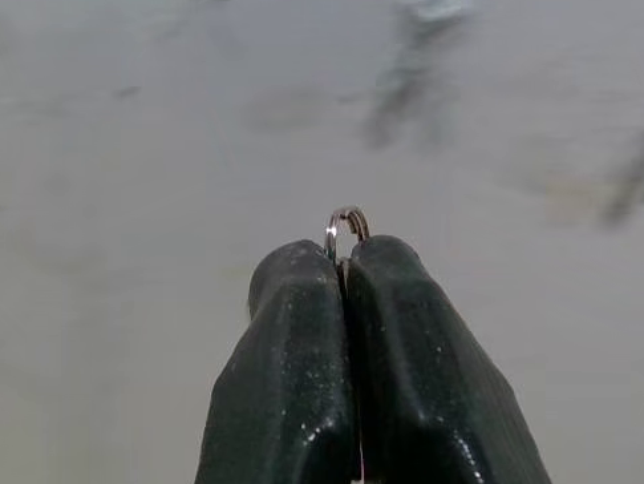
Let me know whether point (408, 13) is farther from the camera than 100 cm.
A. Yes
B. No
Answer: B
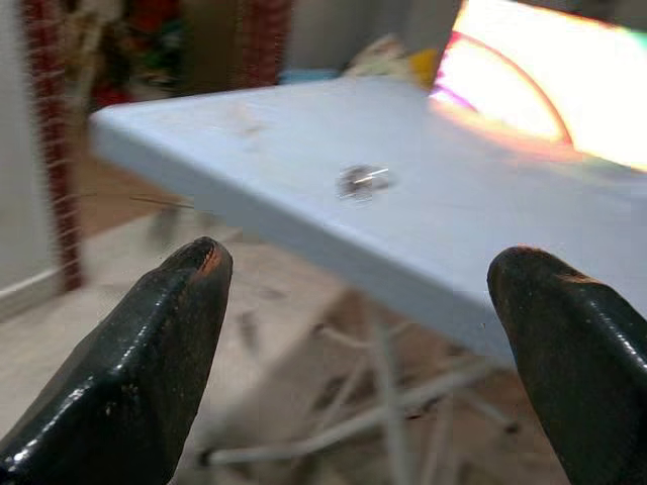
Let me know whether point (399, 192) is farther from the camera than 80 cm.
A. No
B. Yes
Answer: A
